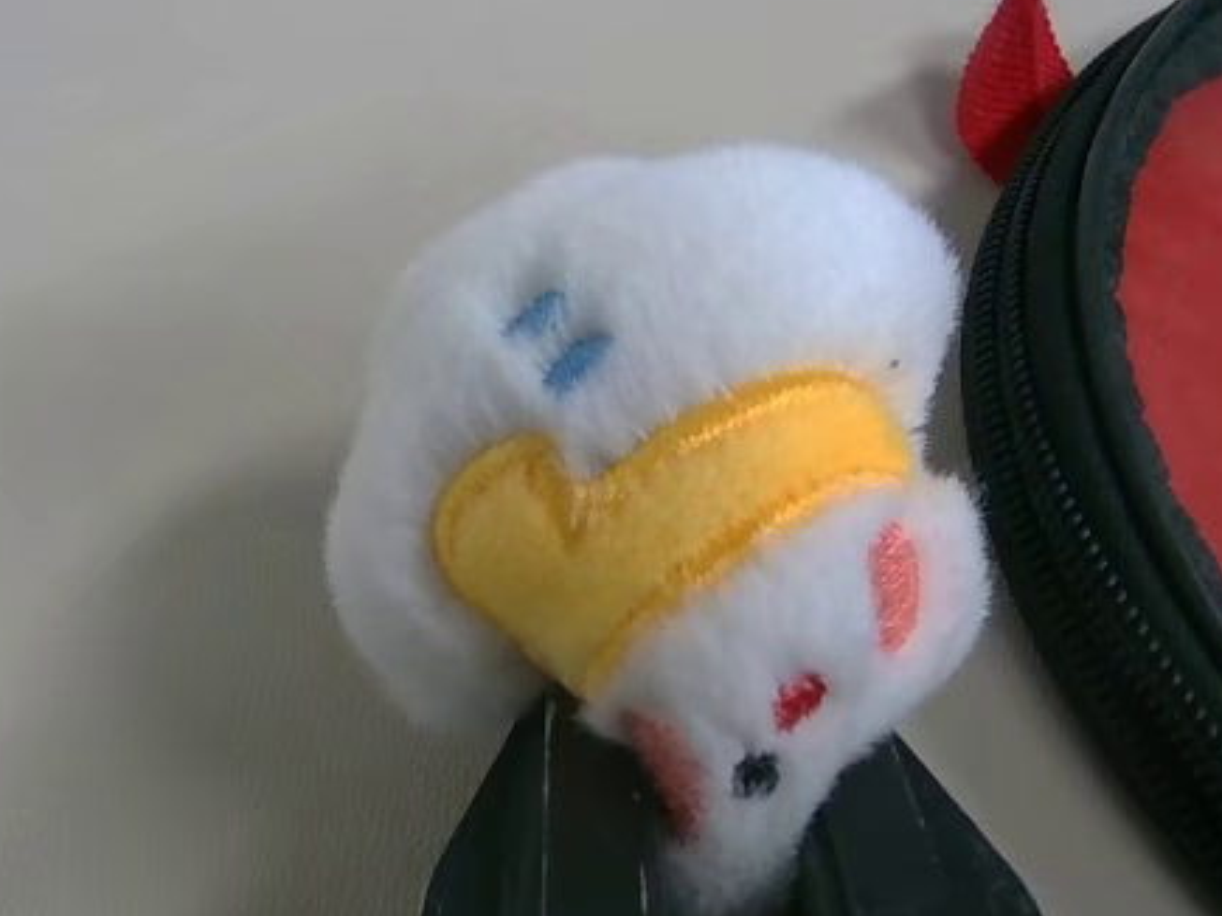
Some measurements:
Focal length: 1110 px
> Planning a pinch grasp: is the fluffy white-yellow zipper charm @ (658, 543) narrower than the 6cm finger gap?
yes
